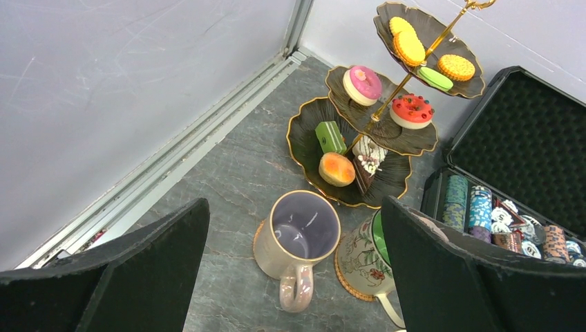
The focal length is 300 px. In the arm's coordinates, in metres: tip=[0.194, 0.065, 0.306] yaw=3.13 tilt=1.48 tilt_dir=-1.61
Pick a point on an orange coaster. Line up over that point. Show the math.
Orange coaster: at (367, 297)
Going straight down, the gripper lands at: (226, 306)
Gap right in the picture ≈ 0.203 m
Gap up in the picture ≈ 0.019 m
Picture right, in the arm's axes = (cos(yaw), sin(yaw)) = (cos(3.13), sin(3.13)) = (-1.000, 0.012)
Picture up, in the arm's axes = (-sin(yaw), cos(yaw)) = (-0.012, -1.000)
Move = gap right × picture right + gap up × picture up = 0.203 × (-1.000, 0.012) + 0.019 × (-0.012, -1.000) = (-0.203, -0.017) m
New position = tip + move = (0.194, 0.065) + (-0.203, -0.017) = (-0.009, 0.048) m
Distance to move = √((-0.203)² + (-0.017)²) = 0.204 m
Lined up before moving (within 0.02 m)? 0.204 ≥ 0.02, so no
